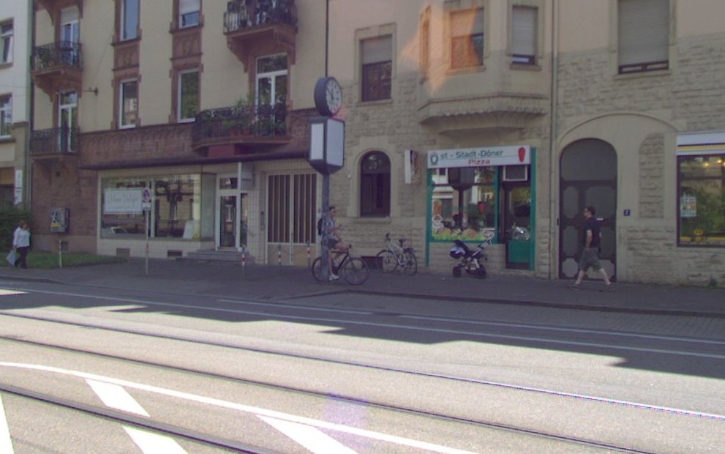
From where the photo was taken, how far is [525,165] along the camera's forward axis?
1974 cm

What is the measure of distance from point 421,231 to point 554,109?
4939 mm

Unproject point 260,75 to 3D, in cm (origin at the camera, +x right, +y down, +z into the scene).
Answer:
(-366, -527, 2569)

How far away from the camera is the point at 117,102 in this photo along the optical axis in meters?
29.0

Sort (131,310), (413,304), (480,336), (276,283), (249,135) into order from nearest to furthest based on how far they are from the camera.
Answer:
(480,336)
(131,310)
(413,304)
(276,283)
(249,135)

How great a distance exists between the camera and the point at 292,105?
79.2 feet

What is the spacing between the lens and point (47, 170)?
3114 cm

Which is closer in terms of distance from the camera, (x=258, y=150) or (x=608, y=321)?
(x=608, y=321)

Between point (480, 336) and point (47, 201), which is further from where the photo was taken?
point (47, 201)

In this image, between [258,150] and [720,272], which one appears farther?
[258,150]

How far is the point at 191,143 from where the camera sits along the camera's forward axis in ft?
87.5

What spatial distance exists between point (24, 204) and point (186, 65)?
1129 centimetres

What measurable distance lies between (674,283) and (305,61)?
506 inches

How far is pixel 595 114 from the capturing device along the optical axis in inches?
747

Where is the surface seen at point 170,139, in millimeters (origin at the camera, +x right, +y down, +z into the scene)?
(-7330, -3228, 27225)

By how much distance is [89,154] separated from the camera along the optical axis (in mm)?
29860

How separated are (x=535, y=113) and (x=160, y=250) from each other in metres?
15.1

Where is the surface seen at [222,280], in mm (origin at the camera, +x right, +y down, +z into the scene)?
(-3939, 1442, 20357)

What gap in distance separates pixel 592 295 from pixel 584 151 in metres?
4.41

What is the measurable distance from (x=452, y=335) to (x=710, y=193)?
14731mm

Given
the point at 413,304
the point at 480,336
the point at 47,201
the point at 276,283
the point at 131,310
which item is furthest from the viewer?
the point at 47,201

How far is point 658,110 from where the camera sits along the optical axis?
18232 millimetres

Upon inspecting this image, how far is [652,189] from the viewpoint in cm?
1829
